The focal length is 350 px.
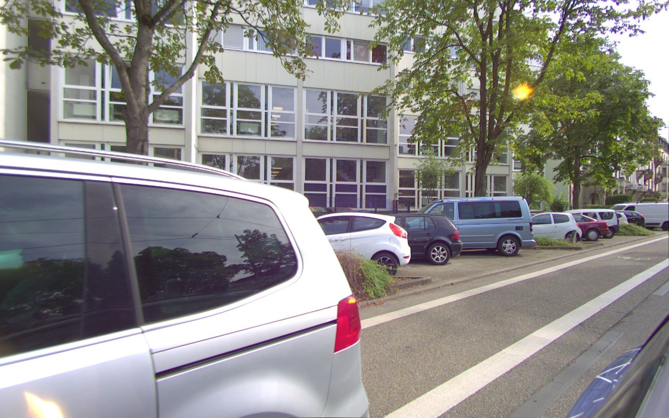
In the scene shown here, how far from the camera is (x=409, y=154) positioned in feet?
81.4

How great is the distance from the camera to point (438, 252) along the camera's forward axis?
966 centimetres

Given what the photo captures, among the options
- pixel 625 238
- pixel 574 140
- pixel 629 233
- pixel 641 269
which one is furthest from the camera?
pixel 629 233

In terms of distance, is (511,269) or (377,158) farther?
(377,158)

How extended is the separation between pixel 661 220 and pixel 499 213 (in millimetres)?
26793

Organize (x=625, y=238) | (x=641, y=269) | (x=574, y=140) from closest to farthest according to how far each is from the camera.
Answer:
1. (x=641, y=269)
2. (x=625, y=238)
3. (x=574, y=140)

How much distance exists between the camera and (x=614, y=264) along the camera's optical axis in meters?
9.51

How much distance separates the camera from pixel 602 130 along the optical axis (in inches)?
909

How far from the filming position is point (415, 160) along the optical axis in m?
24.8

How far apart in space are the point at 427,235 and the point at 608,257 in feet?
19.8

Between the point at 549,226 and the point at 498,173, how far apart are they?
13387mm

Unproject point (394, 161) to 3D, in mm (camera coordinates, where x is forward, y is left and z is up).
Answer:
(20268, -3780, 2435)

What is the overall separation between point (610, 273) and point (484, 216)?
4001mm

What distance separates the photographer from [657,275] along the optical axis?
790cm

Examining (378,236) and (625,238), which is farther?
(625,238)

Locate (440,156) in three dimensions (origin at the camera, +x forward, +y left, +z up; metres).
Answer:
(25.34, -8.08, 3.42)

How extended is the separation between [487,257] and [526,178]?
75.6 feet

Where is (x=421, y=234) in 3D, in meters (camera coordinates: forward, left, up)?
(9.76, -2.57, -0.80)

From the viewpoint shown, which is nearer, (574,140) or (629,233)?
(574,140)

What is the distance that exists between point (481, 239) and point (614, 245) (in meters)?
7.73

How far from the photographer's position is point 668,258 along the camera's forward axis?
10.8 meters

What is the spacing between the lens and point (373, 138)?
70.2 feet

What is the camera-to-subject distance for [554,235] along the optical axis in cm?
1592
